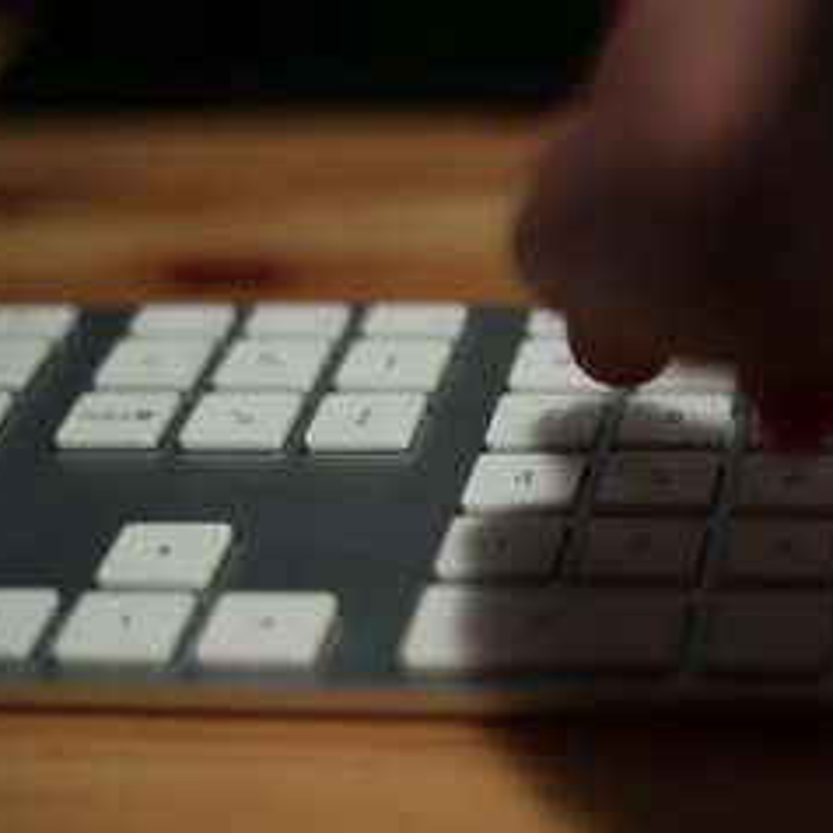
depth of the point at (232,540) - 36.5 centimetres
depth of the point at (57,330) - 42.5 centimetres
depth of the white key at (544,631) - 34.1 centimetres
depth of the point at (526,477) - 37.2 centimetres
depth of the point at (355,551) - 36.2 centimetres
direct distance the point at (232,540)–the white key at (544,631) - 5.2 centimetres
